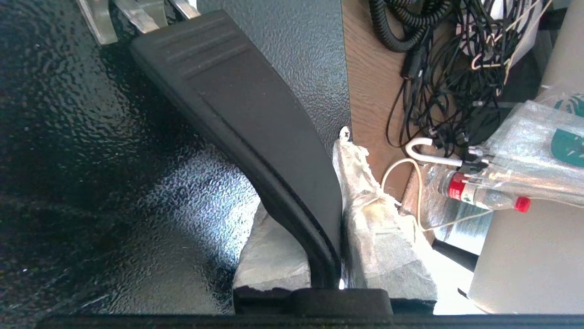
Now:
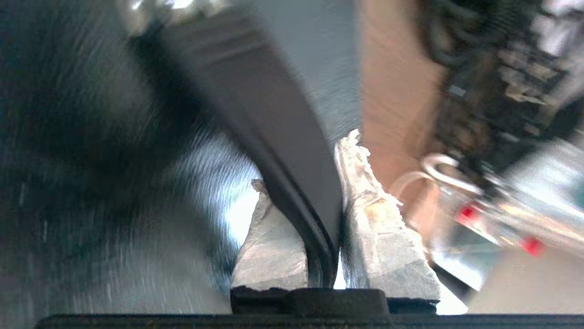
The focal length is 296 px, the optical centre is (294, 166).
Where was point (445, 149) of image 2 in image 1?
[421, 130]
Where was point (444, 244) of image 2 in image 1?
[438, 217]
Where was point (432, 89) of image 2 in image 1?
[394, 76]
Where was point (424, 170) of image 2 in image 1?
[407, 155]
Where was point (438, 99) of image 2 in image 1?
[401, 84]
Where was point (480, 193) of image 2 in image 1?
[460, 164]
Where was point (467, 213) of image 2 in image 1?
[454, 186]
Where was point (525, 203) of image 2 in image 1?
[505, 166]
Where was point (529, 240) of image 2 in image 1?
[517, 199]
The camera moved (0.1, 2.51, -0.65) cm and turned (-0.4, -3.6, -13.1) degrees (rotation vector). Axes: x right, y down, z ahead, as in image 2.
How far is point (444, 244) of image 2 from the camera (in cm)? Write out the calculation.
Same point in image 1: (438, 217)
Lens distortion: small
Corrected for the turn = (438, 217) rotated by (0.4, 3.6, 13.1) degrees = (446, 251)
Shift in y = 251 - 244 = 7 px, too small to triangulate
Depth by eye: about 91.7 cm
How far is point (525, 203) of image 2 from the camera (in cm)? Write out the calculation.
Same point in image 1: (505, 166)
Lens distortion: small
Corrected for the turn = (505, 166) rotated by (0.4, 3.6, 13.1) degrees = (528, 216)
Shift in y = 216 - 203 = 13 px
Pixels from centre = 216 - 166 = 50 px
Depth = (focal length * move down - pixels from centre * move ahead) / shift = (296 * 2.51 - 50 * (-0.65)) / 13 = (742.96 - (-32.5)) / 13 = 775.46 / 13 = 59.7 cm
